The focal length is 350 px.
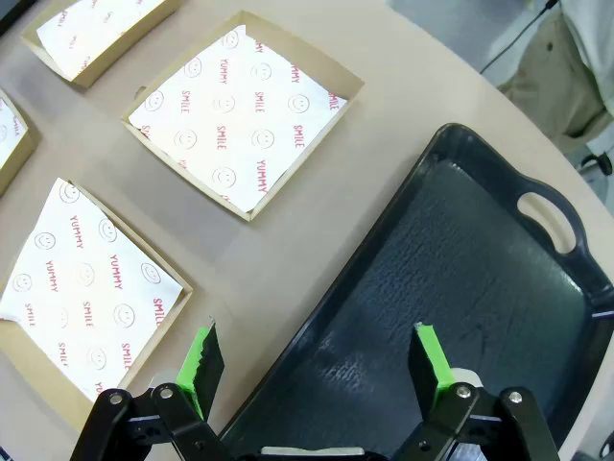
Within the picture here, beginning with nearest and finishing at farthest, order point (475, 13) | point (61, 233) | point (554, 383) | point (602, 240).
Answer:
point (61, 233)
point (554, 383)
point (602, 240)
point (475, 13)

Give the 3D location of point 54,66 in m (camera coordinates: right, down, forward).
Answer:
(-0.252, -0.168, 0.244)

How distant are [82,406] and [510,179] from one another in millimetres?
399

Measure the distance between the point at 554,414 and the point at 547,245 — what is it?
0.561ft

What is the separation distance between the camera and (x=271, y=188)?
10.00 inches

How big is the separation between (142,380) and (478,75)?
0.42 metres

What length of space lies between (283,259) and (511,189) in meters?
0.21

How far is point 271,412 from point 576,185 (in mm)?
382

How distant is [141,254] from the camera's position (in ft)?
0.71

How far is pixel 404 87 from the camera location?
29.1cm

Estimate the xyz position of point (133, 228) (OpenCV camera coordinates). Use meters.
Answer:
(-0.134, -0.008, 0.239)

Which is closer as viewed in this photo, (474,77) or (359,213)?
(359,213)

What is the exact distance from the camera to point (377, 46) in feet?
0.97

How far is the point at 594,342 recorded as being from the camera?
0.27 metres

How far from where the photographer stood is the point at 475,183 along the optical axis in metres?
0.28

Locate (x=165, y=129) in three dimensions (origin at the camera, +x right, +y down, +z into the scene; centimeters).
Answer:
(-11.5, -8.6, 24.9)

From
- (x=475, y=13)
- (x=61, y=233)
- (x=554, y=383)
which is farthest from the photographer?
(x=475, y=13)

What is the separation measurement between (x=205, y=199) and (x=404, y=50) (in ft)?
0.77

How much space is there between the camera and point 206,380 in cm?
10.9

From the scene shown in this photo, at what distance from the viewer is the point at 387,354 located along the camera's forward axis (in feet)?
0.81

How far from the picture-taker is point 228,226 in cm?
24.9

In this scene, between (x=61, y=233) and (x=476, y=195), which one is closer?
(x=61, y=233)

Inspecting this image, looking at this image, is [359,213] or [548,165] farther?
[548,165]
